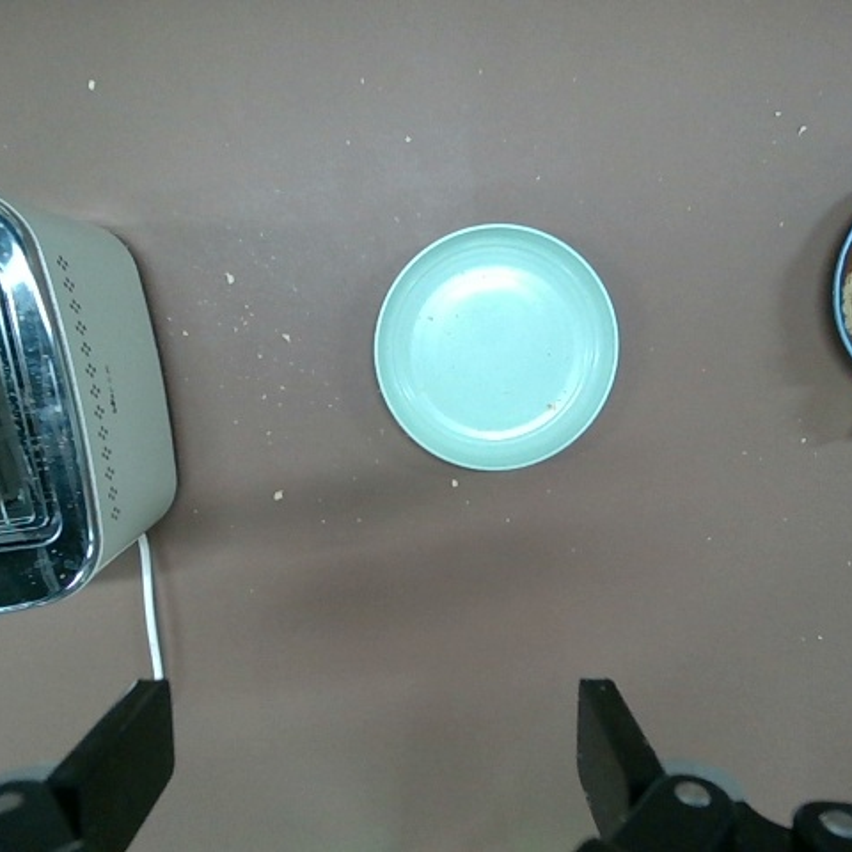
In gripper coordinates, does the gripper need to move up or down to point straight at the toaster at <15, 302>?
The gripper should go up.
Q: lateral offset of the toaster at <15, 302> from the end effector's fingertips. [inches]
That's 8.5in left.
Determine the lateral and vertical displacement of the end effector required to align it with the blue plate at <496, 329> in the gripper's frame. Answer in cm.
It's 7.2cm right and 11.3cm up.
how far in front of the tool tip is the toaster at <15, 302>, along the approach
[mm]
226mm or so.
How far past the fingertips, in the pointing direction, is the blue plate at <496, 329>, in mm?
Something like 417mm.
